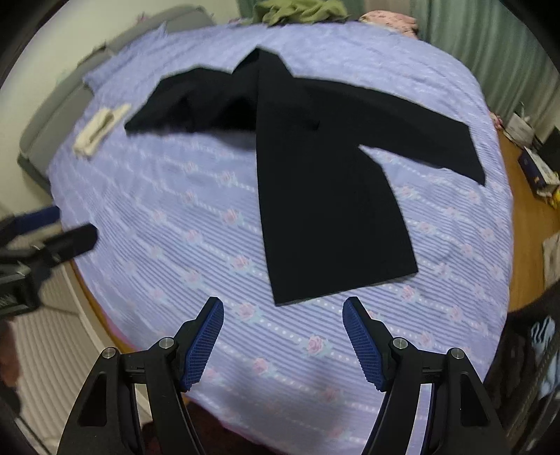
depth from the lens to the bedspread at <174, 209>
31.1 centimeters

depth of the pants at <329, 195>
28.6 centimeters

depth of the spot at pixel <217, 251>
27.6 centimeters

